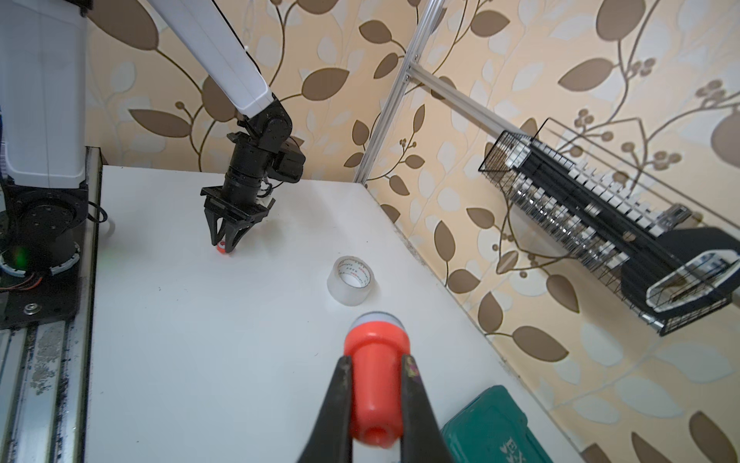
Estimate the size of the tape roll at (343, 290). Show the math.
Physical size ≈ 11.0 cm
Edges: (339, 302), (360, 259)
Size in pixels = √((360 - 339)² + (302 - 259)²) = 48 px
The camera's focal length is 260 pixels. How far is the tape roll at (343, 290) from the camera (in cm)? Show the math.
Distance = focal length · physical size / size in pixels = 260 · 11.0 / 48 = 59.6 cm
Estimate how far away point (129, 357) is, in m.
0.350
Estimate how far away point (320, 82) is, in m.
0.751
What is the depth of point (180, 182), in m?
0.631
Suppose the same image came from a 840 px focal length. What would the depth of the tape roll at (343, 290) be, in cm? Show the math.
Distance = focal length · physical size / size in pixels = 840 · 11.0 / 48 = 192.5 cm
